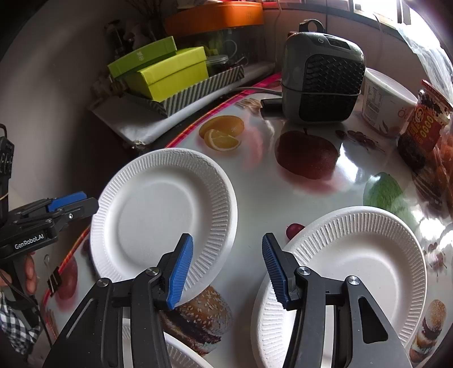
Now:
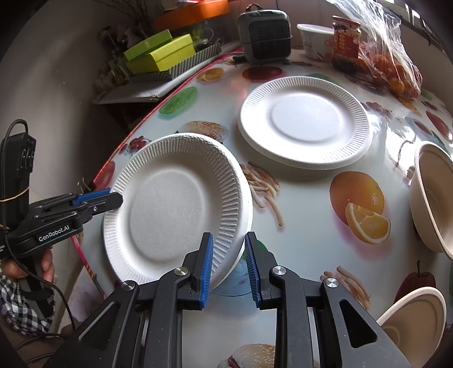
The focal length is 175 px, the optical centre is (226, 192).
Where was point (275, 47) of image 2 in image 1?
[334, 105]
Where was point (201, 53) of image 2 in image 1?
[214, 79]
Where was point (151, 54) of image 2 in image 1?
[141, 72]
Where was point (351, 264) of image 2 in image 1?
out of view
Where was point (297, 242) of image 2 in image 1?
out of view
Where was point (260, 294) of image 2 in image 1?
on the gripper
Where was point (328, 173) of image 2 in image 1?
out of view
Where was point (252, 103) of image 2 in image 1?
hidden
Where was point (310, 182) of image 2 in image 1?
out of view
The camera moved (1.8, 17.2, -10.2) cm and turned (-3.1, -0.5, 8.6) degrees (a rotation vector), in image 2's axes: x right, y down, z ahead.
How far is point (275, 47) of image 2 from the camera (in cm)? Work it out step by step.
Same point in image 1: (334, 105)
Lens distortion: too large to triangulate
Estimated depth ≈ 27.0 cm
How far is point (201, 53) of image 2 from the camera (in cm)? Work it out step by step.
Same point in image 1: (214, 79)
Lens distortion: too large to triangulate
Estimated depth ≈ 40.5 cm
